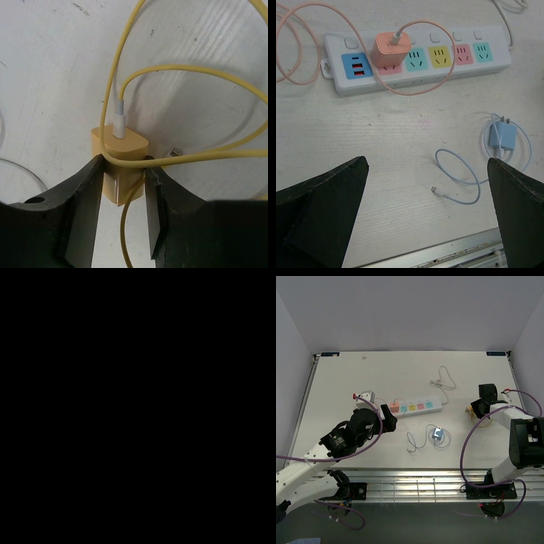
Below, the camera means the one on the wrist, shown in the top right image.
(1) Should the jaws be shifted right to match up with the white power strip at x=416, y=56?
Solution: no
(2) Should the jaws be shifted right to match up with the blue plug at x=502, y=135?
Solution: yes
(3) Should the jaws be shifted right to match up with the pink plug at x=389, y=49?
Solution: no
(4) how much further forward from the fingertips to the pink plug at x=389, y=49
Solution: 0.170 m
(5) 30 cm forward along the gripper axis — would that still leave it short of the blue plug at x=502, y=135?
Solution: no
